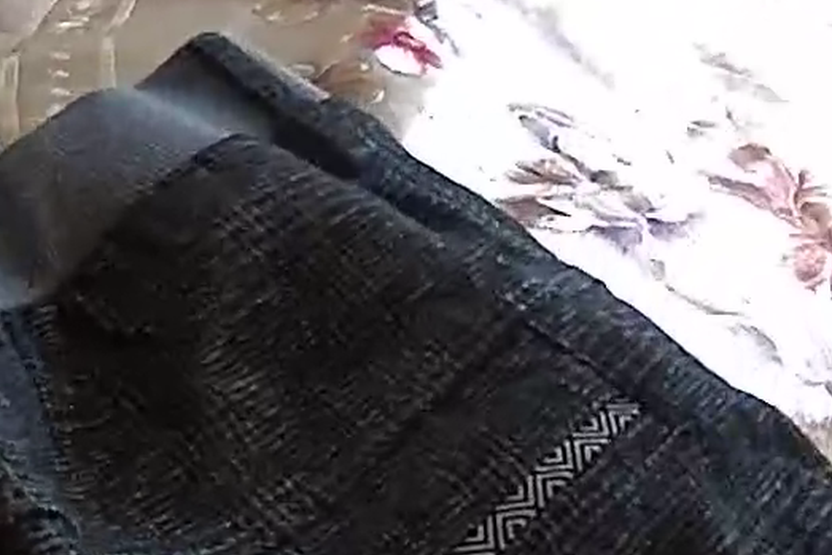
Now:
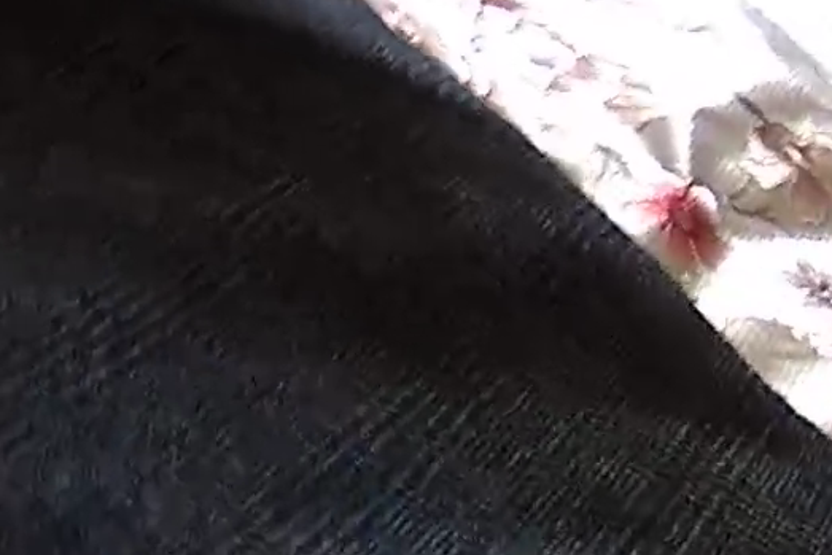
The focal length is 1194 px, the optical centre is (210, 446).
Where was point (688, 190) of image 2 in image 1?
out of view
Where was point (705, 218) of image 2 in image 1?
out of view
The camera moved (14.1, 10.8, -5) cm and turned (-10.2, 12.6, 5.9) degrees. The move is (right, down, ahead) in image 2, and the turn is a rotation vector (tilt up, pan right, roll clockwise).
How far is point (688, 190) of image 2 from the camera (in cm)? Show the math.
In image 1: out of view, so can't triangulate
Depth by eye ≈ 31.1 cm
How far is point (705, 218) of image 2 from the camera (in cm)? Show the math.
In image 1: out of view, so can't triangulate
Depth by eye ≈ 30.5 cm
